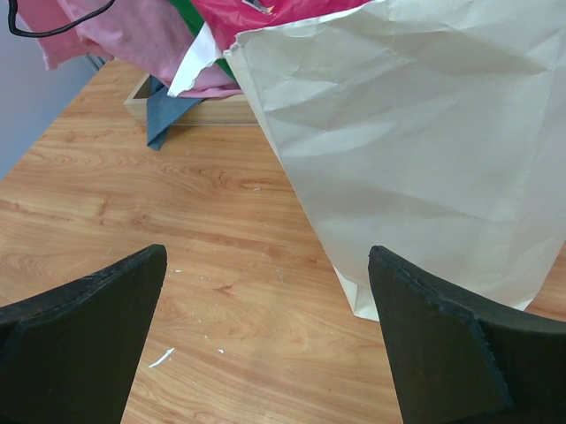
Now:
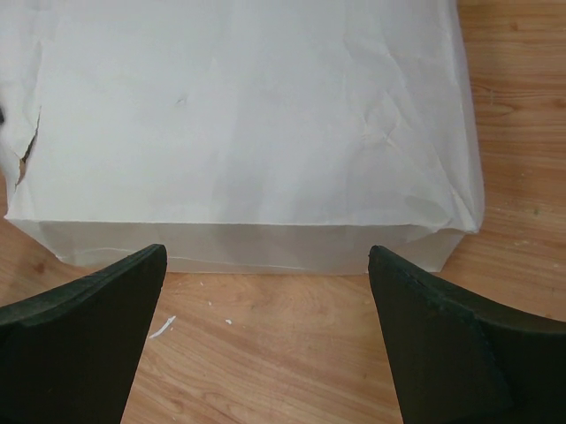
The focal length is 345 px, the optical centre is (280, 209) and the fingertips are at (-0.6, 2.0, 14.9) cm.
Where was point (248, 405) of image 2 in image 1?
[233, 420]
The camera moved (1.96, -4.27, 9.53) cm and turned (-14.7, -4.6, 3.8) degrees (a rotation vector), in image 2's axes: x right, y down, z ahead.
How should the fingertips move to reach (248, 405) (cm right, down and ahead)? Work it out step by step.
Same point in image 1: (233, 420)
Lens distortion: small
Corrected for the turn = (233, 420) rotated by (14.7, 4.6, -3.8) degrees = (274, 313)
Shift in y = 313 − 405 = -92 px
Pixels from centre = 313 − 209 = 104 px
Depth = (focal length × move down − pixels from centre × move ahead) ÷ shift = (345 × (-4.27) − 104 × 9.53) ÷ (-92) = (-1473.15 − 991.12) ÷ (-92) = -2464.27 ÷ (-92) = 26.8 cm
Right of the camera = (x − centre x) × depth ÷ focal length = (248 − 280) × 26.8 ÷ 345 = -2.5 cm
Down from the camera = (y − centre y) × depth ÷ focal length = (405 − 209) × 26.8 ÷ 345 = 15.2 cm
From the fingertips = (right, down, depth) − fingertips = (-2.5, 15.2, 26.8) − (-0.6, 2.0, 14.9) = (-1.9, 13.2, 11.9) cm
Would closing now pinch that exact spot? no
